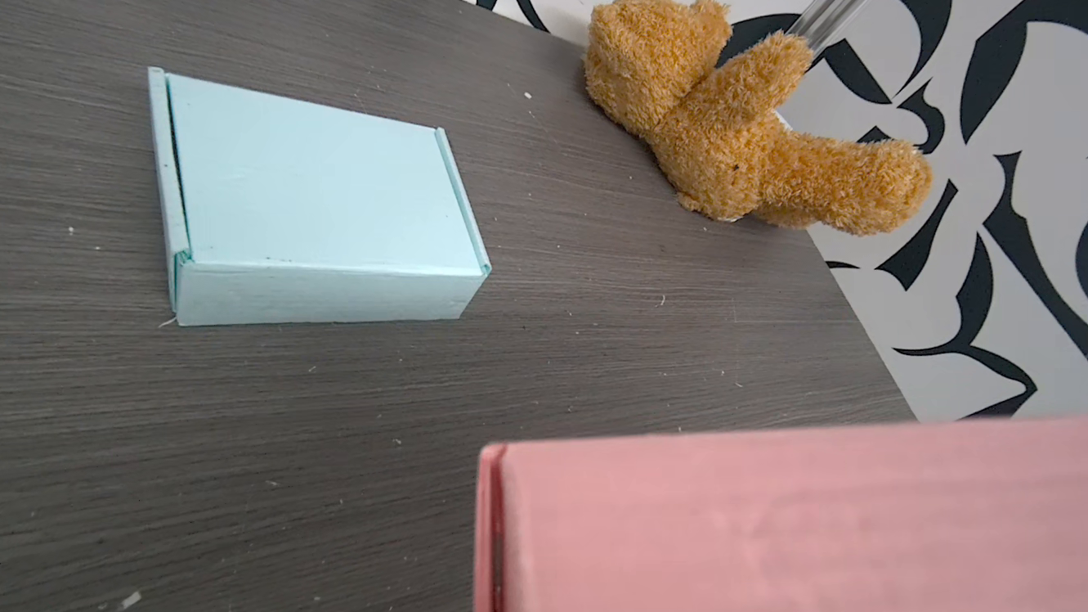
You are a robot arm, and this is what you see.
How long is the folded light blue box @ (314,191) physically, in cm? Approximately 15.6 centimeters.
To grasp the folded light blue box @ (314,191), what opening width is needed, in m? Roughly 0.111 meters.
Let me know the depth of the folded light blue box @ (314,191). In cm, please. It's about 26.7 centimeters away.
